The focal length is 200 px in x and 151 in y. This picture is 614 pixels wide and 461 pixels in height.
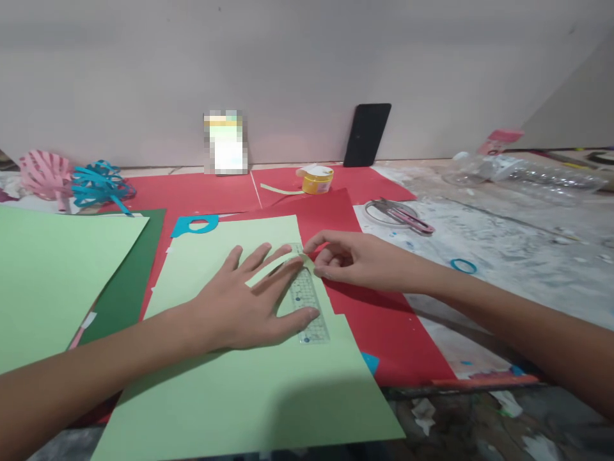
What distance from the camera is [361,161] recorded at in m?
0.54

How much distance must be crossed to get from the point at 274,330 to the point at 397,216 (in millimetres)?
302

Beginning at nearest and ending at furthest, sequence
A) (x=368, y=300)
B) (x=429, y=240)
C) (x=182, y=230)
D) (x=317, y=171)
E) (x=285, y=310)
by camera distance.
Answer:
1. (x=285, y=310)
2. (x=368, y=300)
3. (x=182, y=230)
4. (x=429, y=240)
5. (x=317, y=171)

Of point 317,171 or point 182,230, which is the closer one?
point 182,230

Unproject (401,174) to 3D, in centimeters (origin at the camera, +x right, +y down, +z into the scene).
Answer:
(21.3, -17.5, 53.5)

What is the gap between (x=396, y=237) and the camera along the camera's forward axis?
34.8cm

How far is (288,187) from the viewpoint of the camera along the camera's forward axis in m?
0.43

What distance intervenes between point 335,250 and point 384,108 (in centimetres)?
44.0

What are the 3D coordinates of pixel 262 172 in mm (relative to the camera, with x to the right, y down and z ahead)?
(-110, -189, 483)

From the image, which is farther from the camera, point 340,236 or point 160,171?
point 160,171

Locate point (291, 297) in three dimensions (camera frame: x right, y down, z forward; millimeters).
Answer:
(-19, 101, 234)

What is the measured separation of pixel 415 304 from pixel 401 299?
0.048ft

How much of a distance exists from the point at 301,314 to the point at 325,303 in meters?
0.04

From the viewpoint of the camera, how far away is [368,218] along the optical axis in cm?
37.6

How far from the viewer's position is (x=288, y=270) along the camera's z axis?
237 mm

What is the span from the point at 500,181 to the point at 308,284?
1.749 feet

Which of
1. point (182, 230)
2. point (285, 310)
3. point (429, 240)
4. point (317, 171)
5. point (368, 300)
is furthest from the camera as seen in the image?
point (317, 171)

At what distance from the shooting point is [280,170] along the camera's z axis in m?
0.51

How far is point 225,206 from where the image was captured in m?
0.35

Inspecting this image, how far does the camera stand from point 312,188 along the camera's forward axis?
1.322ft

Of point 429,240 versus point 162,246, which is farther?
point 429,240

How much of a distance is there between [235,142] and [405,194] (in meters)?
0.39

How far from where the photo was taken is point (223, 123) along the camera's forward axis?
1.440 feet
